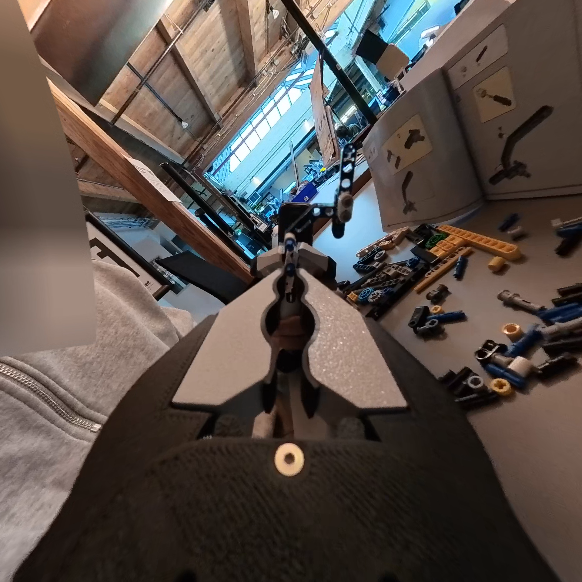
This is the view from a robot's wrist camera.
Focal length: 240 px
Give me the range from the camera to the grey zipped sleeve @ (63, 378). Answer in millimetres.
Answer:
About 212 mm.
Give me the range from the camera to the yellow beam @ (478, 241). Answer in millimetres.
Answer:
About 201 mm.
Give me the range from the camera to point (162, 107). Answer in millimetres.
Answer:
About 3998 mm.
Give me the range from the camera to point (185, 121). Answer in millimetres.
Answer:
About 4704 mm.
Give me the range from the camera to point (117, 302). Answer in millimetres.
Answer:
About 290 mm.
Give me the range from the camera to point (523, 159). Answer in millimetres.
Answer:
About 190 mm.
